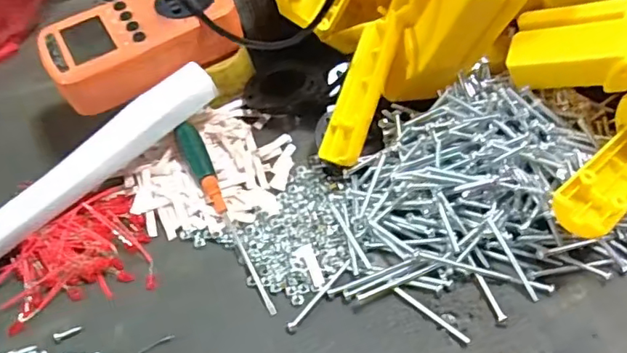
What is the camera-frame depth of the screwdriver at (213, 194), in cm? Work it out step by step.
Edge pixels: (186, 122), (271, 315)
True size across the view ≈ 13.3 cm
Apparent size = sqrt((271 - 186)^2 + (315 - 122)^2) = 211 px
Focal length ≈ 530 px
Depth = focal length * true size / apparent size = 530 * 13.3 / 211 = 33.4 cm
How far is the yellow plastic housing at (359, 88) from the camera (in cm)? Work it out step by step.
Edge pixels: (391, 10), (334, 164)
True size across the view ≈ 10.6 cm
Apparent size = sqrt((391 - 334)^2 + (164 - 10)^2) = 164 px
Depth = focal length * true size / apparent size = 530 * 10.6 / 164 = 34.3 cm
